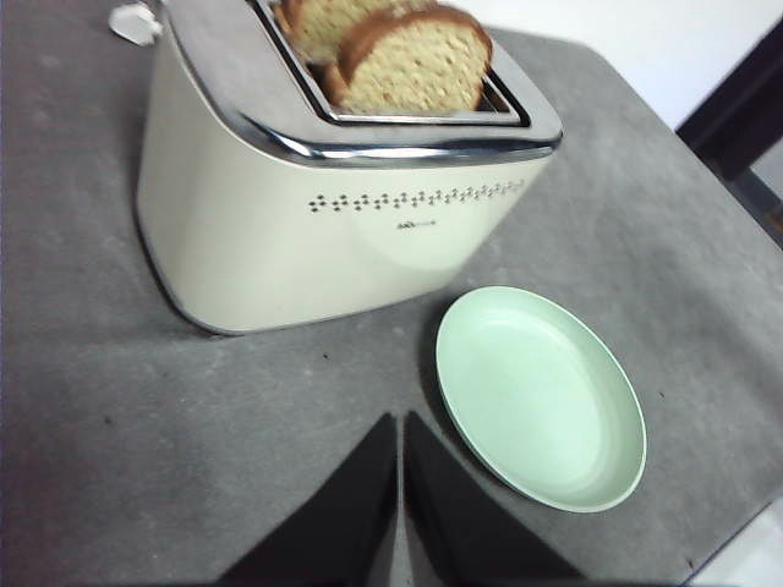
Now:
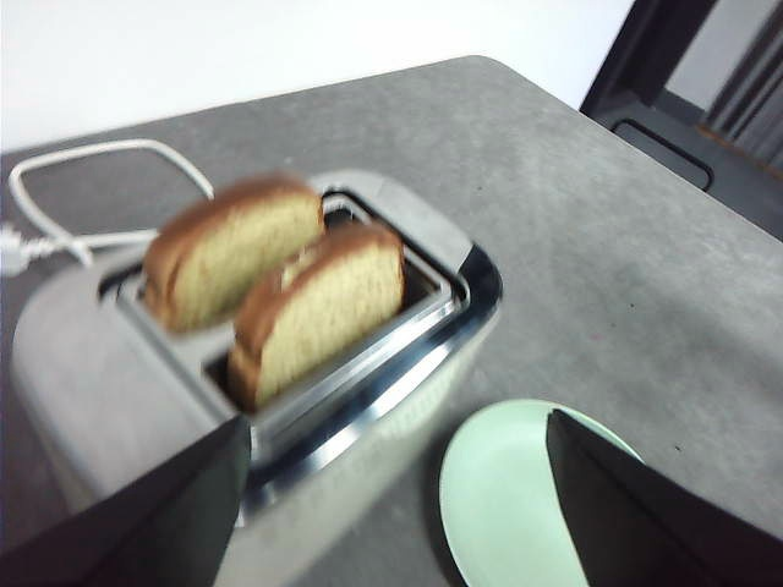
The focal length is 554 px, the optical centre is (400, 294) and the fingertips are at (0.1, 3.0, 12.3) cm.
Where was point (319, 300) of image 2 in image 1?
[414, 51]
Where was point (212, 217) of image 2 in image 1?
out of view
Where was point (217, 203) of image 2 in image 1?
out of view
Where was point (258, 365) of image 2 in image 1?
[349, 82]
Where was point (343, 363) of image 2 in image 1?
[414, 116]
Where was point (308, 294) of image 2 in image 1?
[408, 39]
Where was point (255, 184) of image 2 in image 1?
out of view
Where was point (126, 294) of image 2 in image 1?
[260, 1]
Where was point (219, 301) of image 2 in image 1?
[328, 42]
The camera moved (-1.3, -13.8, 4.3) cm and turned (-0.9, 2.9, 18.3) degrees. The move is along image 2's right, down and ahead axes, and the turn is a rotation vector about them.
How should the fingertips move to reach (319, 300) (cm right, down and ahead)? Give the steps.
Same point in image 1: (414, 51)
Lens distortion: small
Without the rotation = (414, 51) rotated by (0.9, -2.9, -18.3) degrees = (307, 52)
Parallax in y = 52 - 300 = -248 px
Pixels from centre = 52 - 294 = -242 px
Depth = (focal length × move down - pixels from centre × move ahead) / parallax = (554 × (-13.8) - (-242) × 4.3) / (-248) = (-7645.2 - (-1040.6)) / (-248) = -6604.6 / (-248) = 26.6 cm
Right of the camera = (x - centre x) × depth / focal length = (319 - 400) × 26.6 / 554 = -3.9 cm
Down from the camera = (y - centre y) × depth / focal length = (300 - 294) × 26.6 / 554 = 0.3 cm
Offset = (right, down, depth) - fingertips = (-3.9, 0.3, 26.6) - (0.1, 3.0, 12.3) = (-4.0, -2.7, 14.3) cm
Is that point where the fingertips would close? no
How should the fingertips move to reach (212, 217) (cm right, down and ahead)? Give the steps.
Same point in image 1: out of view, so can't triangulate
Estimated depth ≈ 26.2 cm
Right of the camera = (x - centre x) × depth / focal length = (212 - 400) × 26.2 / 554 = -8.9 cm
Down from the camera = (y - centre y) × depth / focal length = (217 - 294) × 26.2 / 554 = -3.6 cm
Offset = (right, down, depth) - fingertips = (-8.9, -3.6, 26.2) - (0.1, 3.0, 12.3) = (-9.0, -6.6, 13.9) cm
Is that point where the fingertips would close? no
